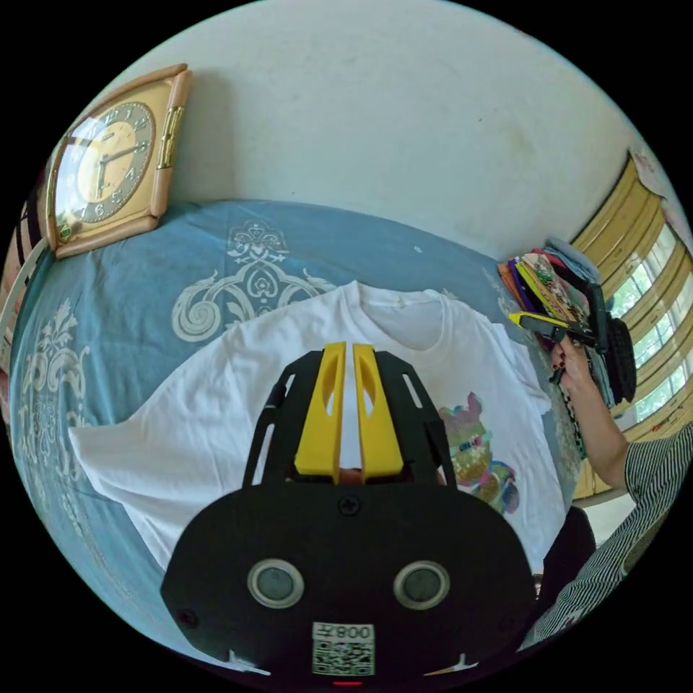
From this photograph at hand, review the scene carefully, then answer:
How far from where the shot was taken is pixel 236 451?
221mm

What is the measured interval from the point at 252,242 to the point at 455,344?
22.17 inches

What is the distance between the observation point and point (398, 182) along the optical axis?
1.973 ft

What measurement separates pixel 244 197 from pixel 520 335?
1184mm

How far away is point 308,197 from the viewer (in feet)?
1.929

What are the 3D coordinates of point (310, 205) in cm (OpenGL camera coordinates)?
(-13.5, 51.0, -59.6)

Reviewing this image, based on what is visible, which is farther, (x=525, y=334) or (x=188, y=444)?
(x=525, y=334)

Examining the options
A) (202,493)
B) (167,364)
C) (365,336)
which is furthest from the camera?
(365,336)

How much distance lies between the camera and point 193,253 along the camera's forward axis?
347mm

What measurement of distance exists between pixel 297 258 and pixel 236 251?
144 millimetres

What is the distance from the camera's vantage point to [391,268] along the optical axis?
0.544 m

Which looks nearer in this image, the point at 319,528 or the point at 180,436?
the point at 319,528

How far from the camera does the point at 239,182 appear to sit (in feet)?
1.502

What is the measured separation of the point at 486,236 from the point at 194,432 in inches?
57.49

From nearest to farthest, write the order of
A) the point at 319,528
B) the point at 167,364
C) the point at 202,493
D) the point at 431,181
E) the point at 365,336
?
the point at 319,528 < the point at 202,493 < the point at 167,364 < the point at 365,336 < the point at 431,181

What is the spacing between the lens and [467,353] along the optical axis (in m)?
0.477

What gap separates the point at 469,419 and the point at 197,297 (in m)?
0.597

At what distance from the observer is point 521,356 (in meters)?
0.602

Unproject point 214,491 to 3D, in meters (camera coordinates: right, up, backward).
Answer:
(-0.169, -0.174, -0.185)

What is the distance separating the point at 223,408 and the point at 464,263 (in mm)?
992

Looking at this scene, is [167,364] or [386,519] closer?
[386,519]

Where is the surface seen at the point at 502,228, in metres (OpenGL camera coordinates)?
(0.916, 0.735, -0.870)

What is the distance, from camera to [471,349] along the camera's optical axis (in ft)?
1.608
